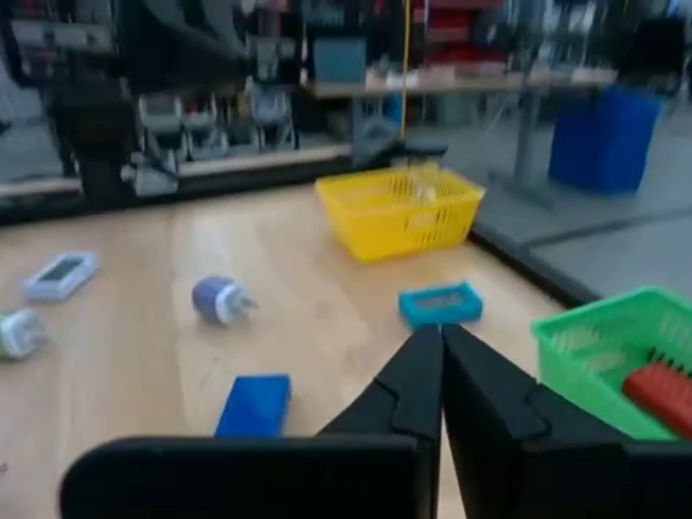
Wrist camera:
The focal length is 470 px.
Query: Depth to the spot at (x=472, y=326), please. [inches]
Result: Its depth is about 14 inches.
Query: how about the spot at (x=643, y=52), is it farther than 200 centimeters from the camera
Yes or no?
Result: yes
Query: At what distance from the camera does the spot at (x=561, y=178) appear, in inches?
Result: Somewhere near 118 inches.
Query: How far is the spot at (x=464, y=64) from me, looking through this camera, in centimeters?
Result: Roughly 256 centimeters from the viewpoint.
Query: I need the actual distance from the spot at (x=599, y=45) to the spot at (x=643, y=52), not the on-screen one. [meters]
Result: It comes to 0.54 meters.
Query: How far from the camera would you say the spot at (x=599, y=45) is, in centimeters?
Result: The spot at (x=599, y=45) sits about 389 centimeters away.
